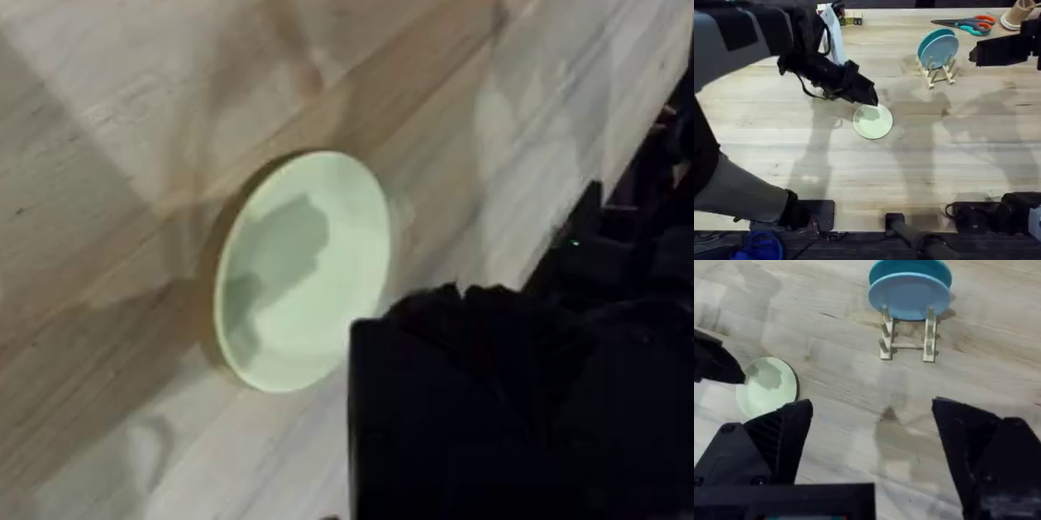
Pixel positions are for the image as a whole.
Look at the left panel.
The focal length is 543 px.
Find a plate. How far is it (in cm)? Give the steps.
Position in the image: (305, 267)
Opposite edges: (238, 377), (361, 163)
Apparent span = sqrt((361 - 238)**2 + (377 - 163)**2) = 247 px
True span ~ 11.5 cm
Distance = focal length * true span / apparent span = 543 * 11.5 / 247 = 25.3 cm
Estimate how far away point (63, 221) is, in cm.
16.8
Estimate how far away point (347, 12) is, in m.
0.241
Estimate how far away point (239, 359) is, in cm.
23.6
